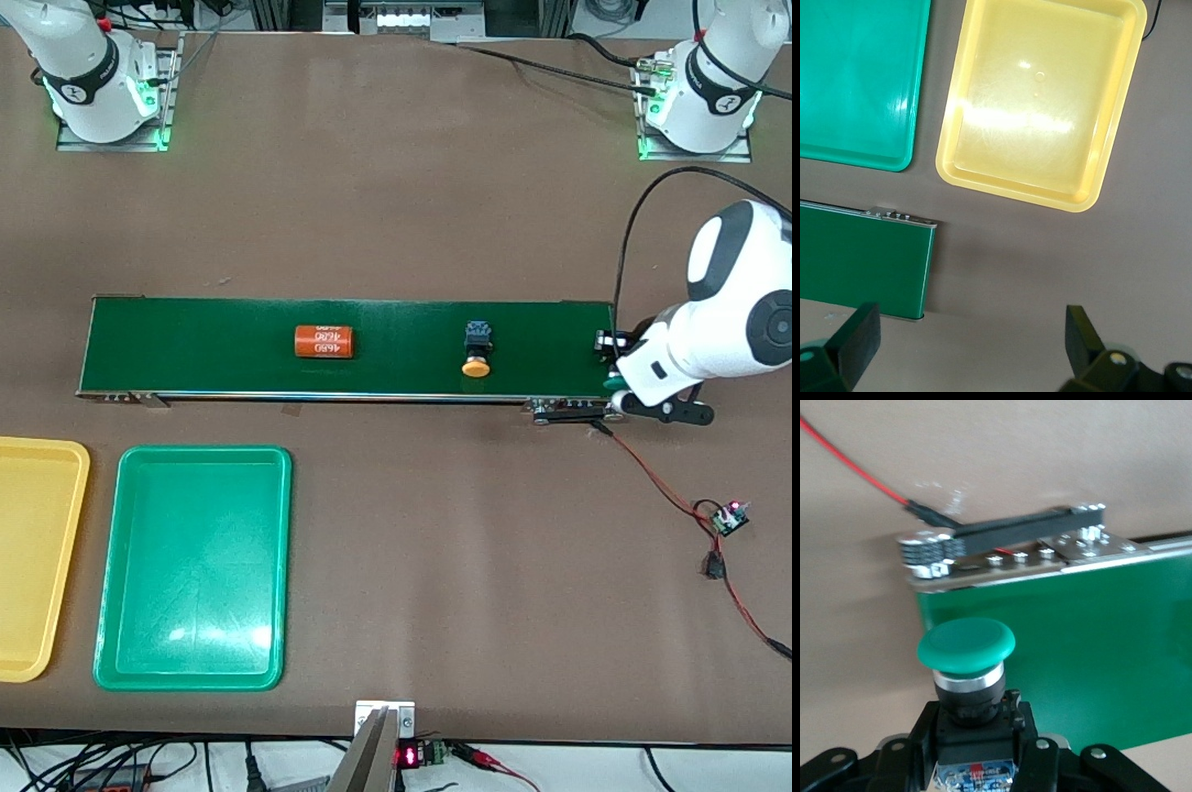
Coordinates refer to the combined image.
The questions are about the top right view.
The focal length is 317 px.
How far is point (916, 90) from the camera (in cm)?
49.4
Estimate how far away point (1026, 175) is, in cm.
52.5
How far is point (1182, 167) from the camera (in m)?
0.52
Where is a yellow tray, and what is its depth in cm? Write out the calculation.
Pixel: (1039, 98)
Opposite edges: (952, 75), (1122, 109)
Size in pixels = sqrt((1122 - 952)^2 + (109 - 75)^2) = 173 px
True size: about 26.4 cm
Distance from the camera = focal length * true size / size in pixels = 317 * 26.4 / 173 = 48.4 cm
